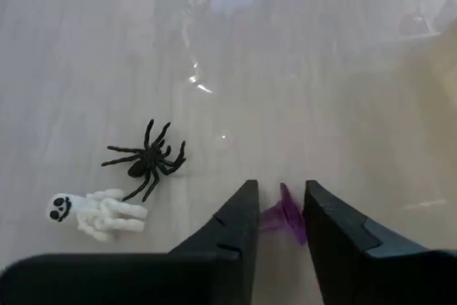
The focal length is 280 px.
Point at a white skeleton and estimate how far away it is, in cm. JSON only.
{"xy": [99, 212], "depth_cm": 10.1}
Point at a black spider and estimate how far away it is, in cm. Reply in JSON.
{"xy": [152, 161], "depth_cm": 11.5}
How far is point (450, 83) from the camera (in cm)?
13.0
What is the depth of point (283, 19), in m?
0.14
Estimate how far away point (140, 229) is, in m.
0.10
